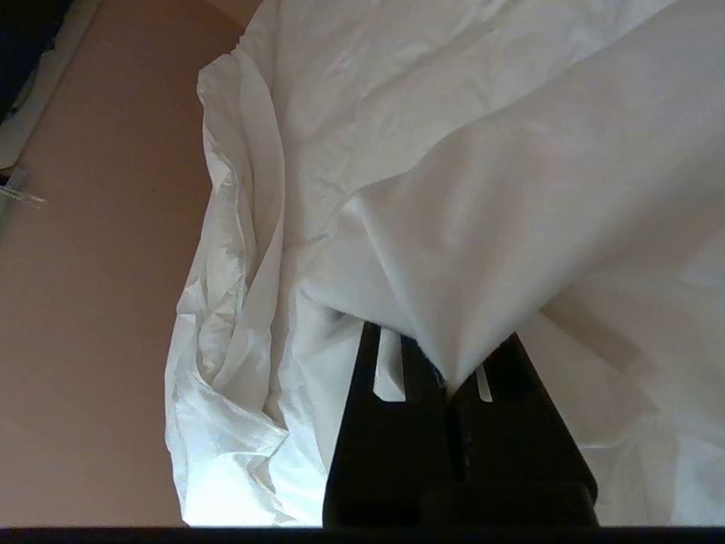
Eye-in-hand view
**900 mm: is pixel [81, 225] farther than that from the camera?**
yes

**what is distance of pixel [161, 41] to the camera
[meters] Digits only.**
2.440

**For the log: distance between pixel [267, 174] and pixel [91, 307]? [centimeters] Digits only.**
127.1

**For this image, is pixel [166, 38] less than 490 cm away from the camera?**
yes

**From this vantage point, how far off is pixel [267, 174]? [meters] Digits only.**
1.029

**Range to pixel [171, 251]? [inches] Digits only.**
85.9

